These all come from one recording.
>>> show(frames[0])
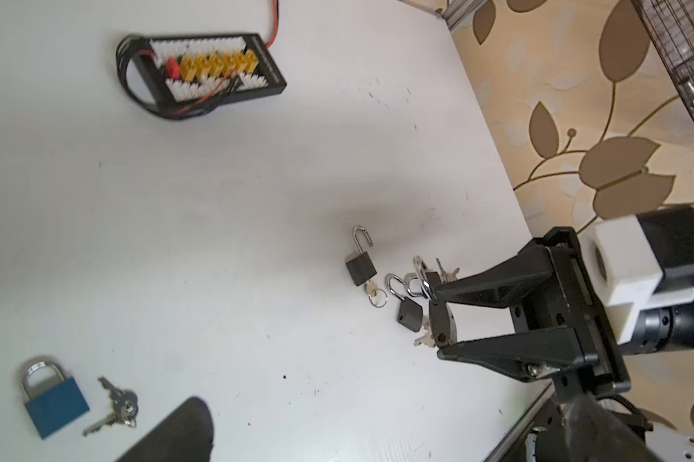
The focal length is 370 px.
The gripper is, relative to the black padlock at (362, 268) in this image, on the right.
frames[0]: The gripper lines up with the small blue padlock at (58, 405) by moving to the left.
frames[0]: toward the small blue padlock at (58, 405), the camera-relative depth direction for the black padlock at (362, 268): closer
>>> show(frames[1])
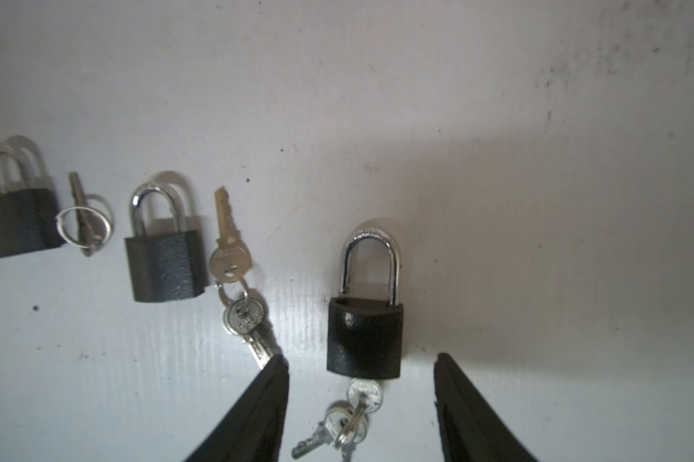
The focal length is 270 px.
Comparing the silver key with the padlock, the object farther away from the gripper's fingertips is the silver key.
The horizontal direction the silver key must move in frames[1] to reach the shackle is right.
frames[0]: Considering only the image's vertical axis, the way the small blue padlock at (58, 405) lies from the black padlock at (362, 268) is down.
